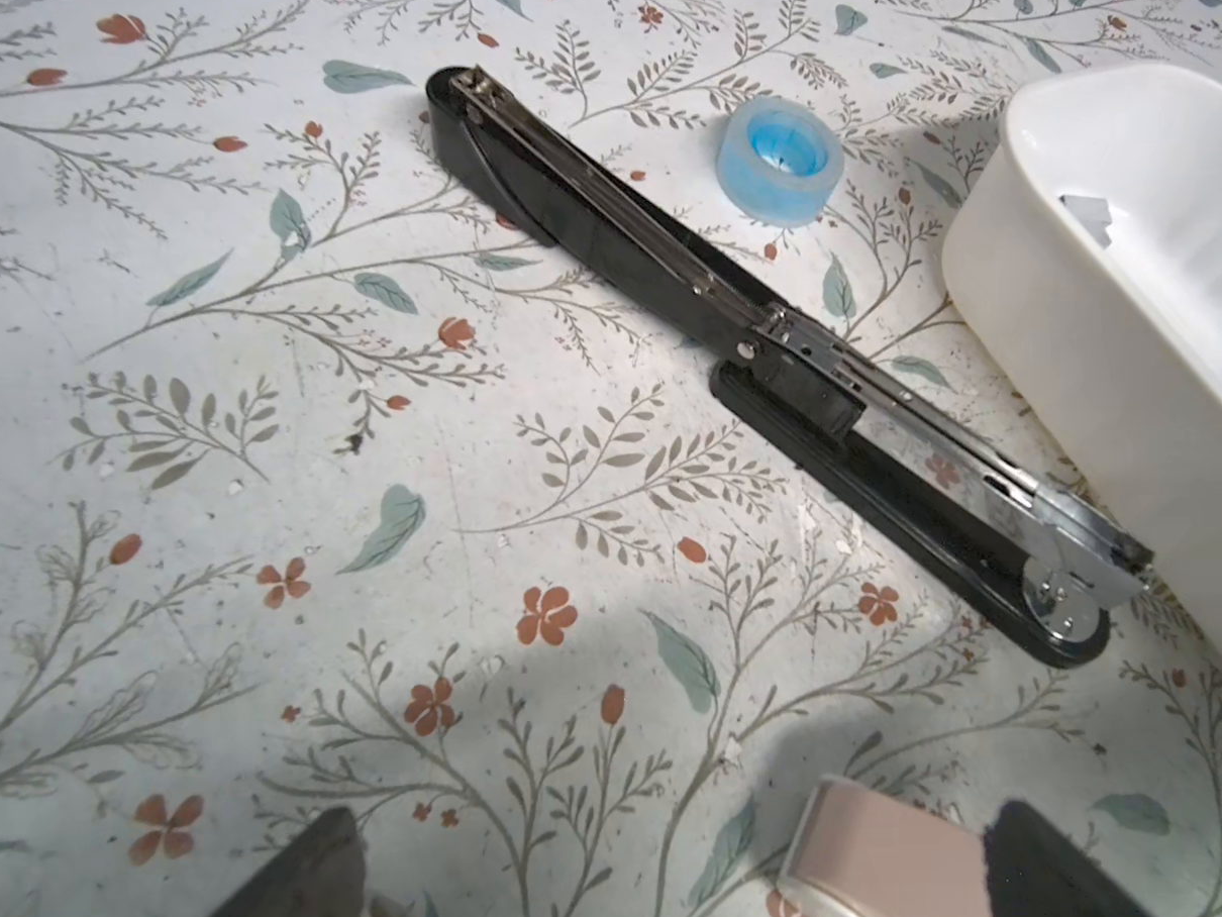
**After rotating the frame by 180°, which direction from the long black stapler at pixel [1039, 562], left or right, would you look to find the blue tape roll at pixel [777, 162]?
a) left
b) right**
b

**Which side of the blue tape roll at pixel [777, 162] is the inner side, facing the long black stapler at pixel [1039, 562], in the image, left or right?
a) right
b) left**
a

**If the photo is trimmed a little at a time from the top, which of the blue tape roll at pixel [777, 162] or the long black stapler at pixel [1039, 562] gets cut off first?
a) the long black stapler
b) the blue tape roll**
b

